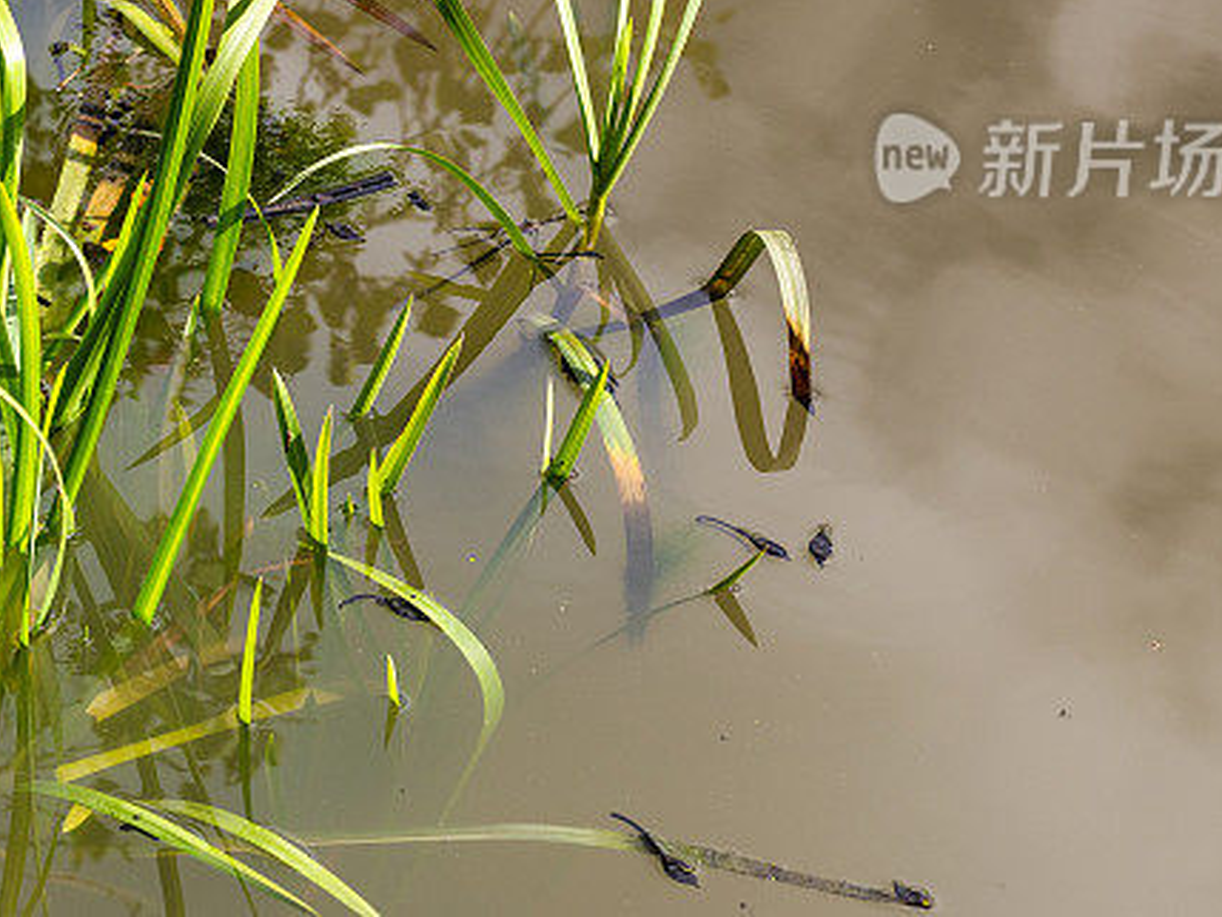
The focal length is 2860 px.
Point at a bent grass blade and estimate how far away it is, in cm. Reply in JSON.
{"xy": [454, 636], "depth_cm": 209.7}
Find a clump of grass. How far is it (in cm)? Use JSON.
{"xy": [630, 38], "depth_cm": 258.9}
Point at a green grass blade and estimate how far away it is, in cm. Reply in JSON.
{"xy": [249, 78], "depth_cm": 208.8}
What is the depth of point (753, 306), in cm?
247.3
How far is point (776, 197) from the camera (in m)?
2.559
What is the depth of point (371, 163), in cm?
257.7
